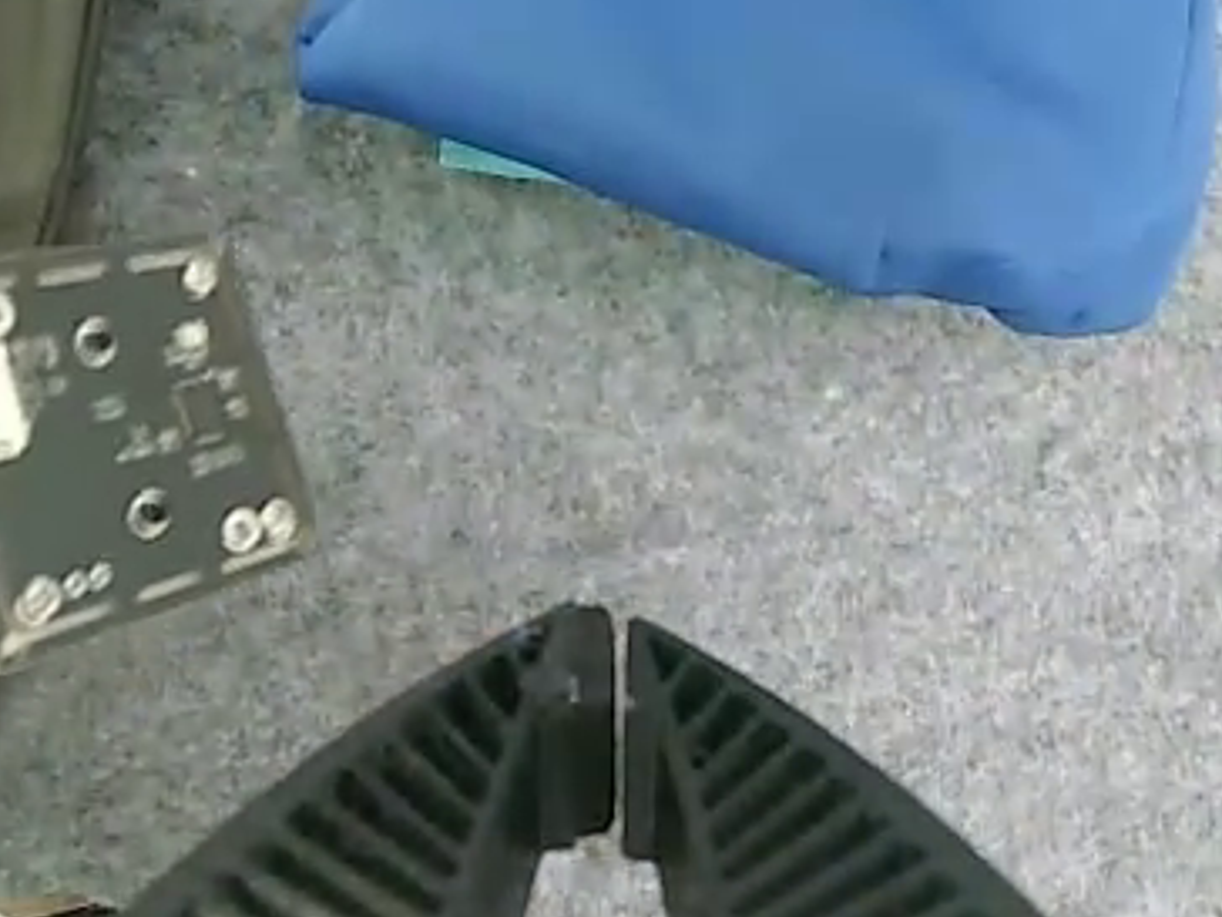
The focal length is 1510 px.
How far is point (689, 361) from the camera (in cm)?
27.8
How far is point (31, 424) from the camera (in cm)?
16.0
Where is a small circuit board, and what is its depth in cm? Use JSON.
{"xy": [122, 475], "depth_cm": 16.8}
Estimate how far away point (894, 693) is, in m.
0.295
